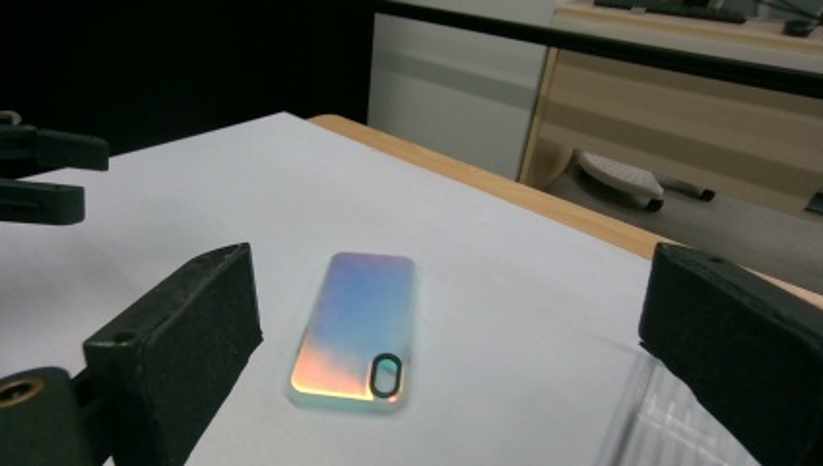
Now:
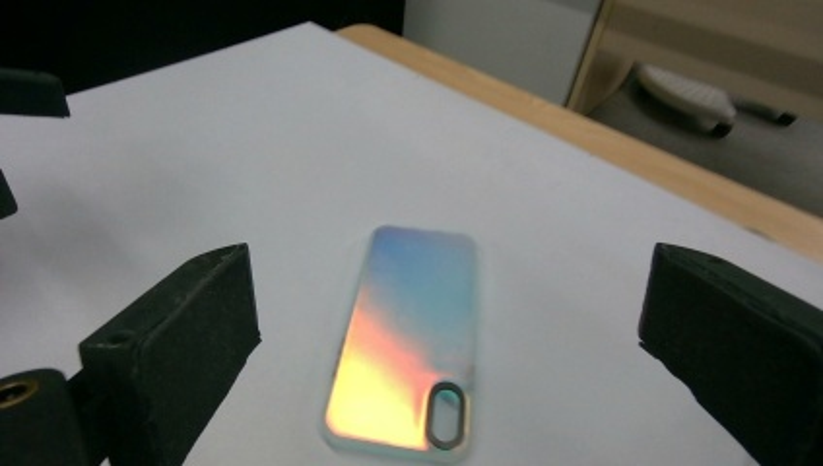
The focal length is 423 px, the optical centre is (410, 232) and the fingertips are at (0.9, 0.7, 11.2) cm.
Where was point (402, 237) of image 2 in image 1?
[356, 259]
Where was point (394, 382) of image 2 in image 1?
[345, 355]
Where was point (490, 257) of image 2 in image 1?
[428, 275]
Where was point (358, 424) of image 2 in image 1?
[316, 384]
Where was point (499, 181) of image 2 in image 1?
[437, 222]
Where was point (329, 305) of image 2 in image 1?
[294, 306]
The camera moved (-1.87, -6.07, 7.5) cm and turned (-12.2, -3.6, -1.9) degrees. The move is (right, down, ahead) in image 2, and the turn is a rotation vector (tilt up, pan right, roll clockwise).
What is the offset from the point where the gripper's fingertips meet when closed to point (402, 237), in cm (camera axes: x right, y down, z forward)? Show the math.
Same point in image 1: (356, 259)
Lens distortion: small
Corrected for the turn = (356, 259) rotated by (12.2, 3.6, 1.9) degrees = (383, 167)
Disparity in y = 167 - 237 = -70 px
Pixels from centre = 167 - 232 = -65 px
Depth = (focal length · move down - pixels from centre · move ahead) / disparity = (423 · (-6.07) - (-65) · 7.5) / (-70) = (-2567.61 - (-487.5)) / (-70) = -2080.11 / (-70) = 29.7 cm
Right of the camera = (x - centre x) · depth / focal length = (402 - 410) · 29.7 / 423 = -0.6 cm
Down from the camera = (y - centre y) · depth / focal length = (237 - 232) · 29.7 / 423 = 0.4 cm
Offset = (right, down, depth) - fingertips = (-0.6, 0.4, 29.7) - (0.9, 0.7, 11.2) = (-1.5, -0.3, 18.5) cm
Would the fingertips close on that exact spot? no
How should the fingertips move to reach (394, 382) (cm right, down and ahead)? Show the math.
Same point in image 1: (345, 355)
Lens distortion: small
Corrected for the turn = (345, 355) rotated by (12.2, 3.6, 1.9) degrees = (372, 259)
Disparity in y = 259 - 382 = -123 px
Pixels from centre = 259 - 232 = 27 px
Depth = (focal length · move down - pixels from centre · move ahead) / disparity = (423 · (-6.07) - 27 · 7.5) / (-123) = (-2567.61 - 202.5) / (-123) = -2770.11 / (-123) = 22.5 cm
Right of the camera = (x - centre x) · depth / focal length = (394 - 410) · 22.5 / 423 = -0.9 cm
Down from the camera = (y - centre y) · depth / focal length = (382 - 232) · 22.5 / 423 = 8.0 cm
Offset = (right, down, depth) - fingertips = (-0.9, 8.0, 22.5) - (0.9, 0.7, 11.2) = (-1.8, 7.3, 11.3) cm
Would the fingertips close on that exact spot? no
